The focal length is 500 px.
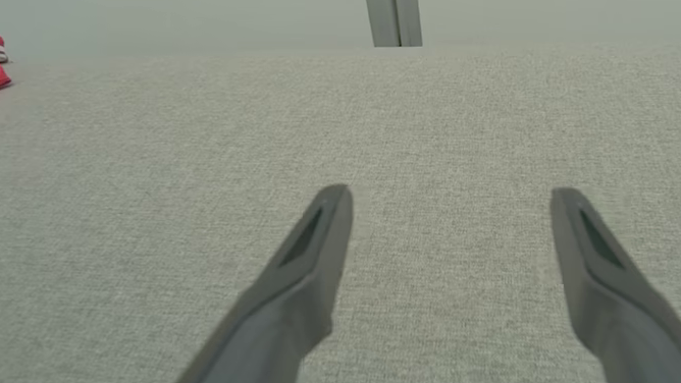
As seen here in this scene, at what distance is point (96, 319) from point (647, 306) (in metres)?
0.233

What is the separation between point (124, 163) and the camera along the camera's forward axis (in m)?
0.339

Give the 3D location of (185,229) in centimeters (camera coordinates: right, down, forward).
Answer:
(-7.7, 1.9, 27.6)

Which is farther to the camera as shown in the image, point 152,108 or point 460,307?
point 152,108

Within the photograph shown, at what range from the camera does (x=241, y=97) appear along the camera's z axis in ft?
1.271

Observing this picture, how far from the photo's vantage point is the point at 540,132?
0.922 feet

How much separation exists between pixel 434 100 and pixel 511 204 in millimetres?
118

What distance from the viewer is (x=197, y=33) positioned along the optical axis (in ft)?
2.695

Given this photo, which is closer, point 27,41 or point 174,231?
point 174,231

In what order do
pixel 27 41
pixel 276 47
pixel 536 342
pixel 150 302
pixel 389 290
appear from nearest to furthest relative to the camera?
pixel 536 342
pixel 389 290
pixel 150 302
pixel 276 47
pixel 27 41

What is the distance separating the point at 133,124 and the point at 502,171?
10.25 inches

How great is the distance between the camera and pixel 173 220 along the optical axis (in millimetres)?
283

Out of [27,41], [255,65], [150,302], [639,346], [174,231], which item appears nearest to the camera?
[639,346]

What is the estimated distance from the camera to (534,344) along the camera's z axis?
0.185 meters

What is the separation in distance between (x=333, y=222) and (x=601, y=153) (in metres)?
0.218

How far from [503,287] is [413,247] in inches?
1.81

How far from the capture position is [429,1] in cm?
69.1

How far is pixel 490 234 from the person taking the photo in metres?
0.229

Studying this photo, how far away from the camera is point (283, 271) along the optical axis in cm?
8.7

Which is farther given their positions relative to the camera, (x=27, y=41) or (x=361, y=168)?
(x=27, y=41)

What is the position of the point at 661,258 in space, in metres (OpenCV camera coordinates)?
(0.137, 0.030, 0.199)

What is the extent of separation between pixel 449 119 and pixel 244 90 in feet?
0.549

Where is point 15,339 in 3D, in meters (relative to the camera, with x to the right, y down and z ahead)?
(-0.139, 0.064, 0.248)
